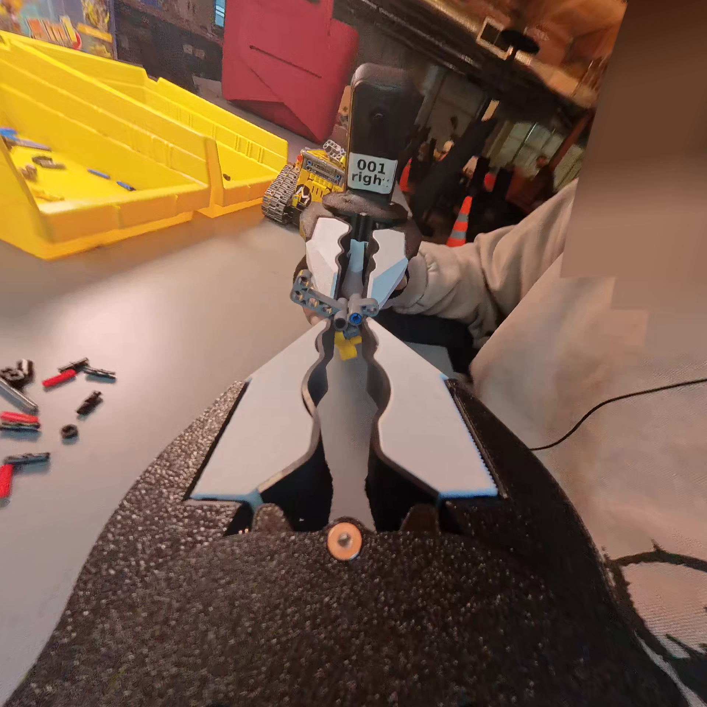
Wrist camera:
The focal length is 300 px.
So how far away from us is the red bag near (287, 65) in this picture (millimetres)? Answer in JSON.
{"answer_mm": 783}
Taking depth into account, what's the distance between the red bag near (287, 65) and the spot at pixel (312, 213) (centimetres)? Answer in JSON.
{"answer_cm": 87.1}
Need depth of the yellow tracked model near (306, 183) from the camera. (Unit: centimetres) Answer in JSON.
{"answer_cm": 47.5}
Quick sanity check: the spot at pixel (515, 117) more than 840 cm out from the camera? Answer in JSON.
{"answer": false}
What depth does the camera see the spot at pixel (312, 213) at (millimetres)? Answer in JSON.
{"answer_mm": 226}
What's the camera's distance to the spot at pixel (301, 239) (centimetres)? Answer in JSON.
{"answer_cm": 49.6}
